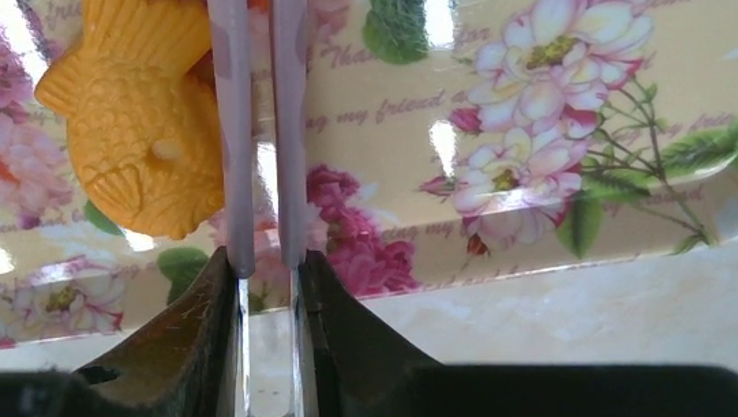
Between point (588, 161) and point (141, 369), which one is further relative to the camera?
point (588, 161)

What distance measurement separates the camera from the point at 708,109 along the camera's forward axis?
14.8cm

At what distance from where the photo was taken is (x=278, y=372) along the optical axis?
0.563ft

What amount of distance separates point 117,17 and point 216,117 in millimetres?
29

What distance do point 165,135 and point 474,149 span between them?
0.074m

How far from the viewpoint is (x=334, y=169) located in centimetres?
14.8

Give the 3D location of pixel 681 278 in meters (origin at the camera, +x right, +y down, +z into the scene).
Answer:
(0.094, 0.021, 0.195)

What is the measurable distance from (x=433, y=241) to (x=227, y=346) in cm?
8.9

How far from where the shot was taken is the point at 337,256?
0.165m

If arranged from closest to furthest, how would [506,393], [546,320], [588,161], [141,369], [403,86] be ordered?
[506,393] < [141,369] < [403,86] < [588,161] < [546,320]

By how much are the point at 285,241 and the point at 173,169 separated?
38 mm

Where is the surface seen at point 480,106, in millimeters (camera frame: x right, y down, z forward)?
(25, -24, 139)

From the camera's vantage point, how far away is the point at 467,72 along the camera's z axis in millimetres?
133

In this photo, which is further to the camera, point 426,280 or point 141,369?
point 426,280

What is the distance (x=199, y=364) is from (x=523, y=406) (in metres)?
0.053

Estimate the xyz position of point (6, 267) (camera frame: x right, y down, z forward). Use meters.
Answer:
(-0.107, 0.018, 0.163)

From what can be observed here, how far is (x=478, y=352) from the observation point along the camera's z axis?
0.214 m

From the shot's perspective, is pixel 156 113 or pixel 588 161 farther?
pixel 588 161

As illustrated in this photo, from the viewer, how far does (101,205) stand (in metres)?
0.124

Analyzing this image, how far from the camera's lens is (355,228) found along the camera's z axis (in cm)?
16.4

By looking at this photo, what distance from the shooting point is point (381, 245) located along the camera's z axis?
165 mm

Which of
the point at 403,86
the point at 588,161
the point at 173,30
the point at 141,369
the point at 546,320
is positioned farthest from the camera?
the point at 546,320
